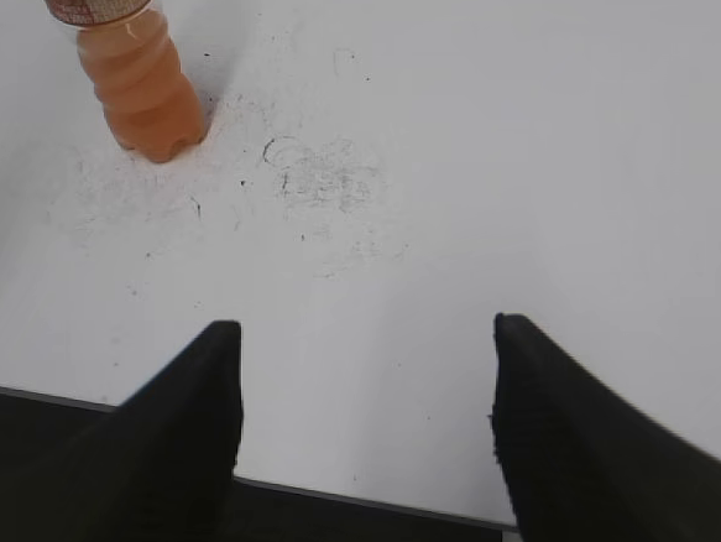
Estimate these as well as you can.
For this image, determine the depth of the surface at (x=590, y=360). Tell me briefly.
340mm.
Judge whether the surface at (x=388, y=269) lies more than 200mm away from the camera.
yes
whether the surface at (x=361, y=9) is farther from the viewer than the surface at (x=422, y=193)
yes
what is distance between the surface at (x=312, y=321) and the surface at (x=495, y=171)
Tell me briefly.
Just about 163mm.
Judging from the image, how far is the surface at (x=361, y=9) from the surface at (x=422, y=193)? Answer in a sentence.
I get 199mm.
